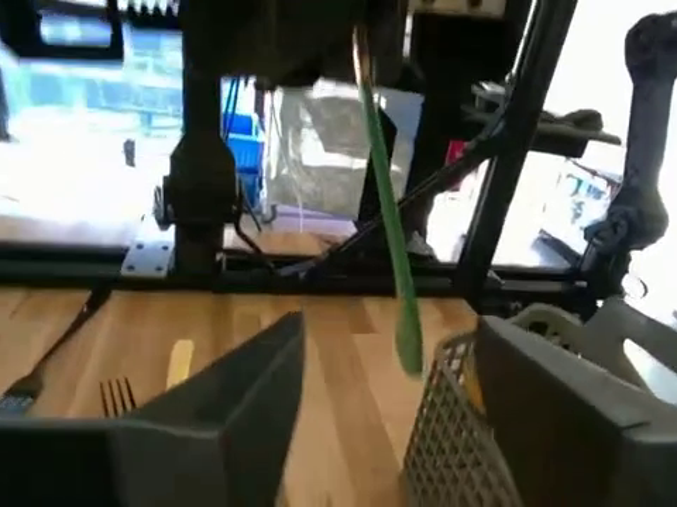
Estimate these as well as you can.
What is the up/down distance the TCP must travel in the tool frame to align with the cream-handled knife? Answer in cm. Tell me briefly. 18.8 centimetres down in the tool frame.
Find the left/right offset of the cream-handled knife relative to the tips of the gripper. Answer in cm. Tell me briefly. 18.0 centimetres left to line up with the cream-handled knife.
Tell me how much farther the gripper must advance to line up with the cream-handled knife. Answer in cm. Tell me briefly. Around 30.0 centimetres to go.
